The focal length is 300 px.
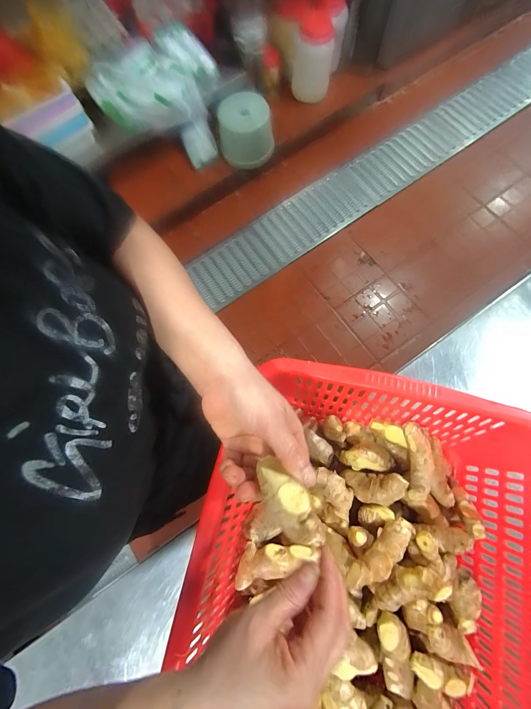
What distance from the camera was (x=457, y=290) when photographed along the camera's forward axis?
1.353 meters

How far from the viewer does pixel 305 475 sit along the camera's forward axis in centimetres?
22.6

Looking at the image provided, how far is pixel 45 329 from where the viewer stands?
19.8 cm

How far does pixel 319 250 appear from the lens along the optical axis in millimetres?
1474

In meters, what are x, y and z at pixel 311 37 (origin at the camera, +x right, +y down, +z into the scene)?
(0.209, -1.435, 1.369)

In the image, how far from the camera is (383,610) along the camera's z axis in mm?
327

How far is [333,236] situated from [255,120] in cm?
63.7

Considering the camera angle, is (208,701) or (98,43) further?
(98,43)

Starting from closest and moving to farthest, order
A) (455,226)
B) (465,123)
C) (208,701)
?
(208,701) < (455,226) < (465,123)

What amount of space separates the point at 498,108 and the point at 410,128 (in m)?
0.553

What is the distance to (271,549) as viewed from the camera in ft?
1.100

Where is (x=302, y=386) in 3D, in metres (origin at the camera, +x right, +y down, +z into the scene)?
(0.044, 0.038, 0.360)

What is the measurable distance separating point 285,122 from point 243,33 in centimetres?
39.7

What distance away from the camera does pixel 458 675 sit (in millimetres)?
296

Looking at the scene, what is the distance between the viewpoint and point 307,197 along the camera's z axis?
1.568m

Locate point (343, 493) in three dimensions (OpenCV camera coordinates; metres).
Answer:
(0.095, 0.168, 0.366)

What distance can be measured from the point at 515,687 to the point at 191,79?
1852 mm

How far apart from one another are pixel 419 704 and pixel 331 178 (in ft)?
5.961

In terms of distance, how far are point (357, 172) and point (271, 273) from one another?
731mm

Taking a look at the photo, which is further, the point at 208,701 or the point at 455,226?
the point at 455,226

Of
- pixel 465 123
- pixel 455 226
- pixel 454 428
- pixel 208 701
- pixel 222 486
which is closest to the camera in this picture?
pixel 208 701

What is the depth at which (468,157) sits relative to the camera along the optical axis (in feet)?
5.254

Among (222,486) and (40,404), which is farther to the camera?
(222,486)
